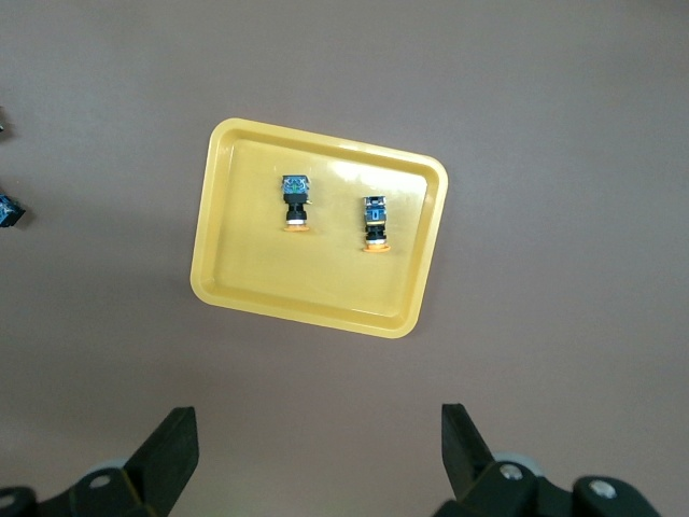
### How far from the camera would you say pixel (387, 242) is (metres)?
0.613m

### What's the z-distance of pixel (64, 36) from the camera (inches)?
22.6in

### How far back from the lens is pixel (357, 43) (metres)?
0.572m

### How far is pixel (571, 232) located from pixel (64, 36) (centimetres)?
77.2cm

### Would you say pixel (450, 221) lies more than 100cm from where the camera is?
No

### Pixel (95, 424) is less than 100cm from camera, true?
Yes

